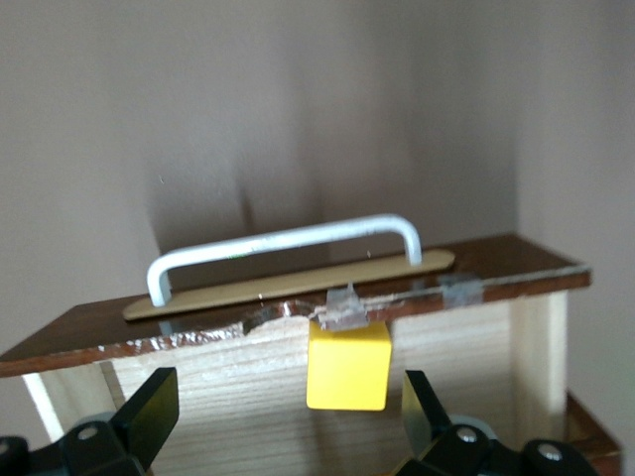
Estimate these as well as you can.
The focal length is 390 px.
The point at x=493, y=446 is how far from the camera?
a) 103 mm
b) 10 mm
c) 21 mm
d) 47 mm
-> a)
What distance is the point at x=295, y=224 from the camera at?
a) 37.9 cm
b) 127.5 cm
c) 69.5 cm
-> a)
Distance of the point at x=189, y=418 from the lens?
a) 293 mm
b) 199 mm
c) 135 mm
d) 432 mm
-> a)
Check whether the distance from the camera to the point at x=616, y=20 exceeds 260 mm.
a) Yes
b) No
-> a)
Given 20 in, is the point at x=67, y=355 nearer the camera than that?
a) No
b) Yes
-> b)
